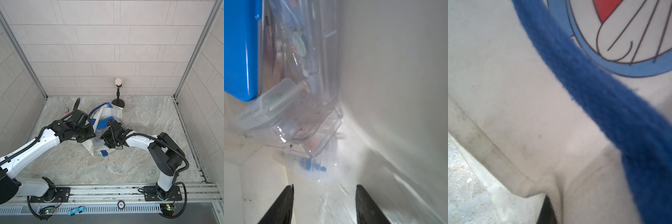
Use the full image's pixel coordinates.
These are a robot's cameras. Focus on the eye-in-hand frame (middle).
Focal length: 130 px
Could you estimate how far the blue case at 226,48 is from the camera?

9.0 centimetres.

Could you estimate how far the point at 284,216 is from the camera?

6.8 centimetres.

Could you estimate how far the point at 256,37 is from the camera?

8.2 centimetres.

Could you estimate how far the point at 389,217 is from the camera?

10.5 centimetres.

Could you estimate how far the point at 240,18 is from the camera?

7.6 centimetres.

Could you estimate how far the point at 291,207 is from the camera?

8.2 centimetres.

